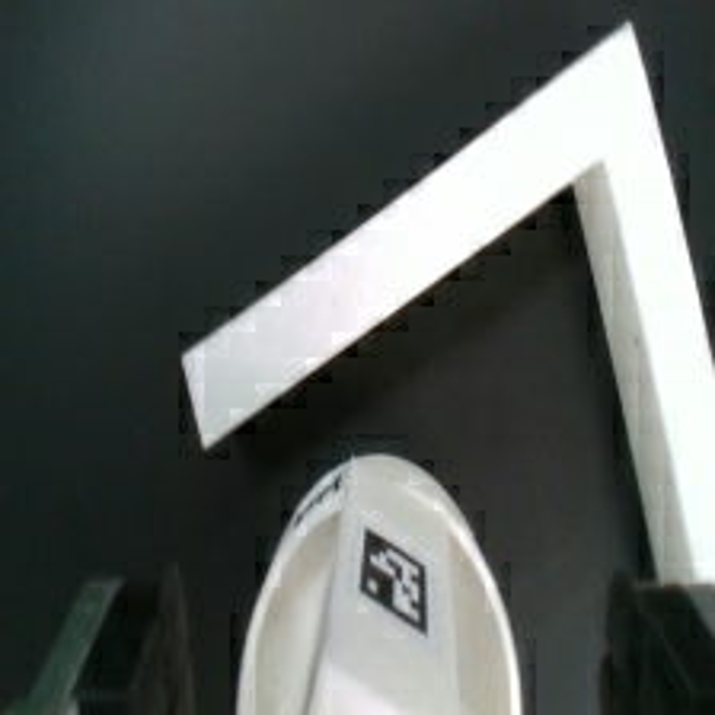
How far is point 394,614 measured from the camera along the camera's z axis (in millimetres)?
136

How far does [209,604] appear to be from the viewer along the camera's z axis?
0.697ft

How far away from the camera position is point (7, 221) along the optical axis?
0.211 m

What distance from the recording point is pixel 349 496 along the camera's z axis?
0.533ft

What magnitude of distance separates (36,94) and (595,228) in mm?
228

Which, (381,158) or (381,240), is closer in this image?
(381,240)

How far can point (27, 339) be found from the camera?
0.695ft

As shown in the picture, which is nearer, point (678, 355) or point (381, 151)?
point (678, 355)

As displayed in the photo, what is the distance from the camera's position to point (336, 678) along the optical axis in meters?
0.117

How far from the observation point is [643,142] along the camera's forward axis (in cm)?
17.4

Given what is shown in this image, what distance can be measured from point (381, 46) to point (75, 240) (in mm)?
135

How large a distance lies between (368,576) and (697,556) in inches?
4.77

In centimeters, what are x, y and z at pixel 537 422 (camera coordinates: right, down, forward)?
(7.2, 1.7, 20.8)

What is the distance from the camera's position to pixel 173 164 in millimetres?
209

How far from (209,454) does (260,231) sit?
57 mm

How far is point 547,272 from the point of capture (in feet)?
0.678

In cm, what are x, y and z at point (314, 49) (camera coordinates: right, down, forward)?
(-2.0, -7.0, 20.7)

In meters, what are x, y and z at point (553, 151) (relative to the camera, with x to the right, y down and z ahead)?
(0.066, -0.039, 0.175)

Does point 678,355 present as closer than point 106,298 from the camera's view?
Yes

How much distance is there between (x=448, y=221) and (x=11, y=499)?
19.2cm

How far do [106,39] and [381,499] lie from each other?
0.155 metres
